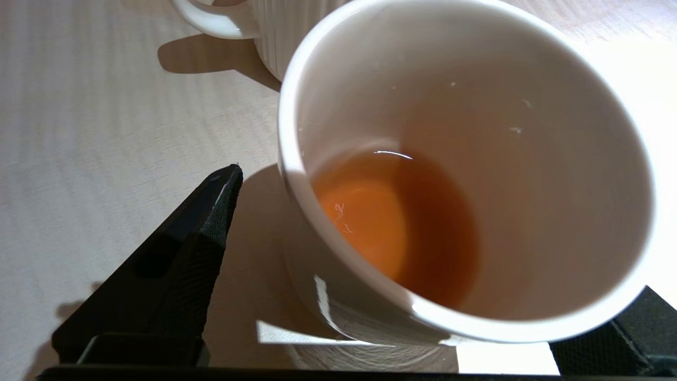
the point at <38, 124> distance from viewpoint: 0.182 metres
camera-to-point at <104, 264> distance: 0.157 metres
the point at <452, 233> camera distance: 0.143 metres
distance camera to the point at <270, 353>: 0.153 metres
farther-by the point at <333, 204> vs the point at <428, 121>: 0.022 metres
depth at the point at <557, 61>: 0.094 metres
